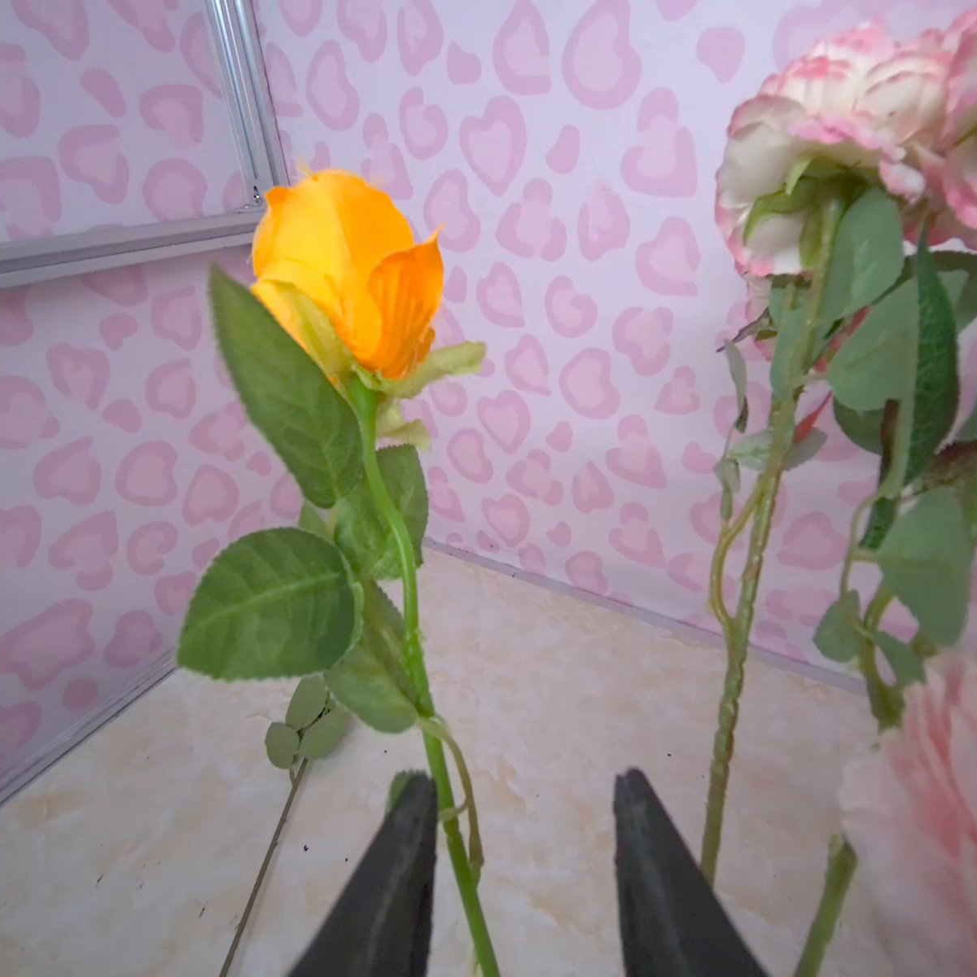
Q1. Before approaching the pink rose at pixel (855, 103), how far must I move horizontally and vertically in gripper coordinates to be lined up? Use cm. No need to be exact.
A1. Right by 10cm, up by 11cm

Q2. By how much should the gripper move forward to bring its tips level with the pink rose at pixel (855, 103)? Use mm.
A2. 122mm

